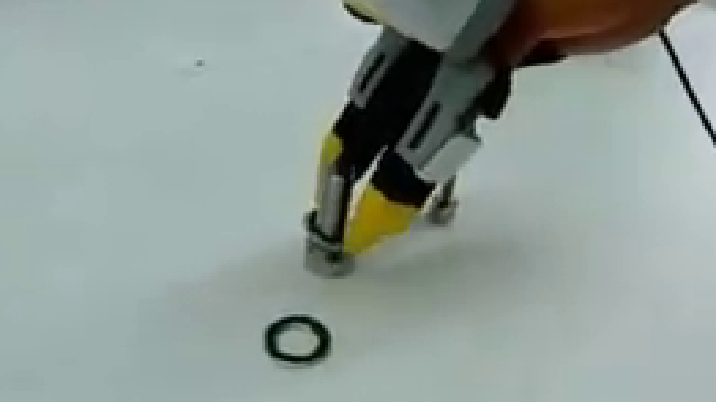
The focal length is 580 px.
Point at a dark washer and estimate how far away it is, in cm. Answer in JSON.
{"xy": [301, 335], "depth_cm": 31.1}
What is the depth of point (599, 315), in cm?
34.0
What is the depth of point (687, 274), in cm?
38.2
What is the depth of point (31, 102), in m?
0.510
